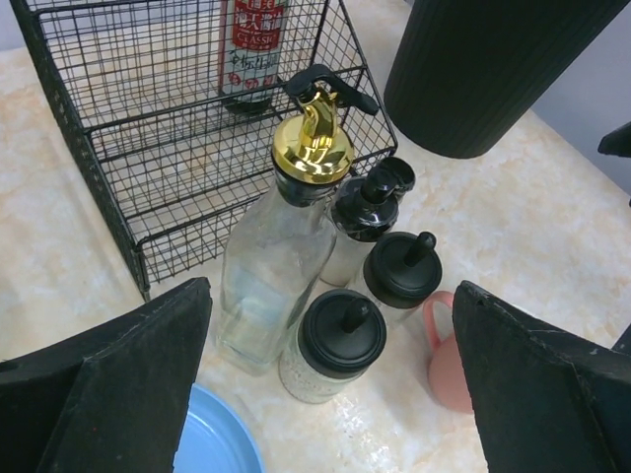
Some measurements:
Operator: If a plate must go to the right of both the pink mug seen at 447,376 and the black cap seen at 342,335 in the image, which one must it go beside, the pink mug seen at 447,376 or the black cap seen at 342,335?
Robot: the pink mug
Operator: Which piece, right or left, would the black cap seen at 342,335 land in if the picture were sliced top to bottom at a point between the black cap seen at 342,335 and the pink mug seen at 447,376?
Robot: left
